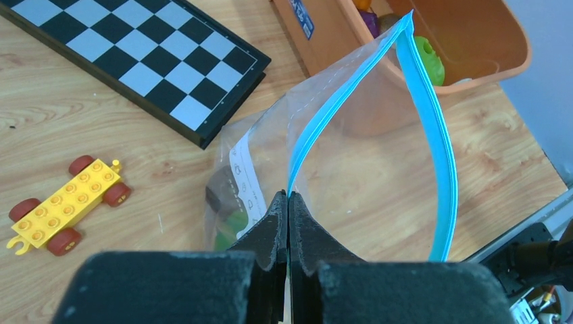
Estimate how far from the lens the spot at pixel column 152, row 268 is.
I'd estimate 3.3 centimeters.
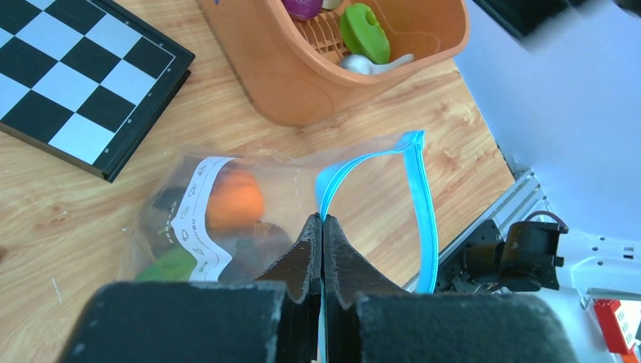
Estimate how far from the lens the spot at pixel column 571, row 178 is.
I'd estimate 66.2 centimeters.
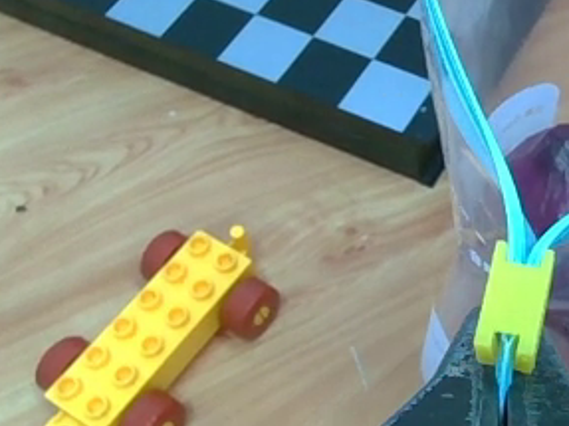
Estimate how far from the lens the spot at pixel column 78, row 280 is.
I'd estimate 44.7 centimeters.
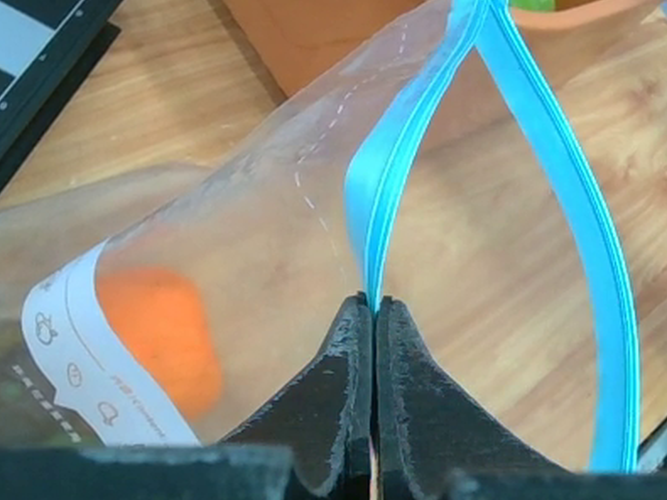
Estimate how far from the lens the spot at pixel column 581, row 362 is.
I'd estimate 46.1 centimeters.
